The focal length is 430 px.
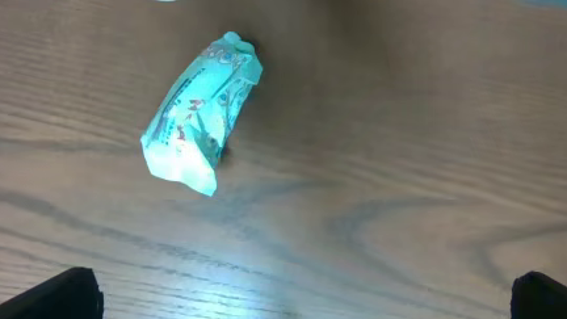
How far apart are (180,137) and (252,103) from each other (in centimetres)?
7.8

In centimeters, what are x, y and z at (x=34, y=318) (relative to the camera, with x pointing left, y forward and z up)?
(4.4, 7.8, -2.8)

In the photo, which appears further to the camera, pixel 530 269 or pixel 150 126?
pixel 530 269

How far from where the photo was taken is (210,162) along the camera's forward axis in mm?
294

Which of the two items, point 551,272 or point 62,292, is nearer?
point 62,292

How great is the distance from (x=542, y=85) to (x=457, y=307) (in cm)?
19.9

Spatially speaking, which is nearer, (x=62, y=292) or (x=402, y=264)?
(x=62, y=292)

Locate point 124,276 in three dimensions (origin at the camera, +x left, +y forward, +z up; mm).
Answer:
(118, 327, -87)

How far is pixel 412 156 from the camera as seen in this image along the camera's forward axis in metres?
0.340

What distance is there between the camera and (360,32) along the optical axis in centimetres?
34.7

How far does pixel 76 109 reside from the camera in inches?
13.16

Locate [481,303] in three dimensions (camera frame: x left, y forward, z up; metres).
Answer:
(-0.157, 0.333, -0.114)

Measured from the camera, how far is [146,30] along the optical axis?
341mm

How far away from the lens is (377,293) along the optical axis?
33.1cm

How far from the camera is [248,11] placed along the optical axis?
345mm

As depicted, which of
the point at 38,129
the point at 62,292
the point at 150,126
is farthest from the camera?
the point at 38,129

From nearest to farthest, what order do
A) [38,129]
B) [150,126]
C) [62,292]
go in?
[62,292], [150,126], [38,129]

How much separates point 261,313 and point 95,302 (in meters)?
0.244

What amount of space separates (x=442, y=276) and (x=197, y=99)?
9.09 inches

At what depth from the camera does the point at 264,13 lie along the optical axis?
1.134 ft

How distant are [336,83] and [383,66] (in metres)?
0.042

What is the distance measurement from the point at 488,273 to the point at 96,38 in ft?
1.191

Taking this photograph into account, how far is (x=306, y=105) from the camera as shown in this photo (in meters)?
0.341
